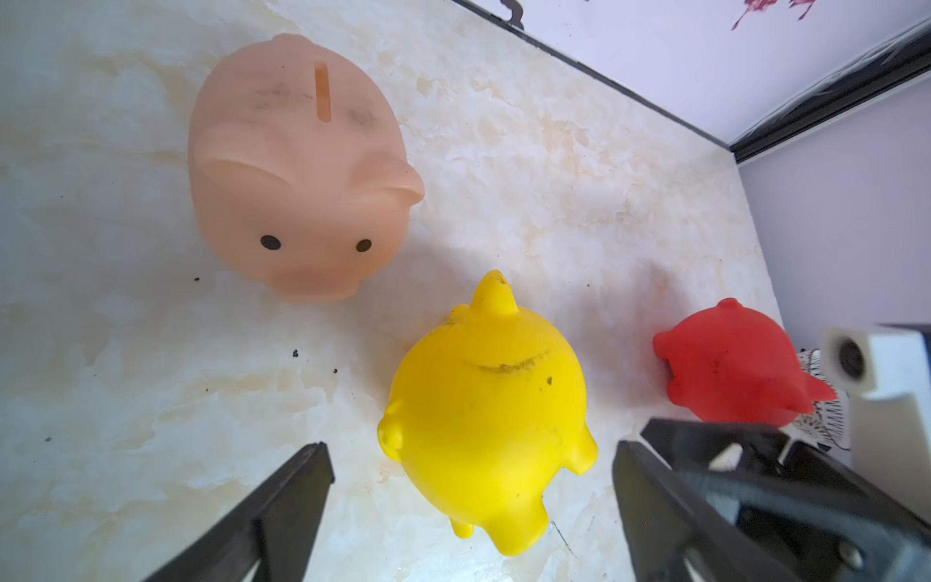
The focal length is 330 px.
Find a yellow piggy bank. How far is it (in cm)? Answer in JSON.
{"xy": [483, 429], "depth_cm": 13.9}
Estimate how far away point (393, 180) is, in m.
0.14
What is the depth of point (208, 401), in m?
0.17
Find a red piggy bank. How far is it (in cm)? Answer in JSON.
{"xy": [738, 377], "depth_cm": 28.8}
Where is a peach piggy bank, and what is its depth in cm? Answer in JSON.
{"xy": [305, 185], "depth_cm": 12.4}
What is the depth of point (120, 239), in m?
0.17
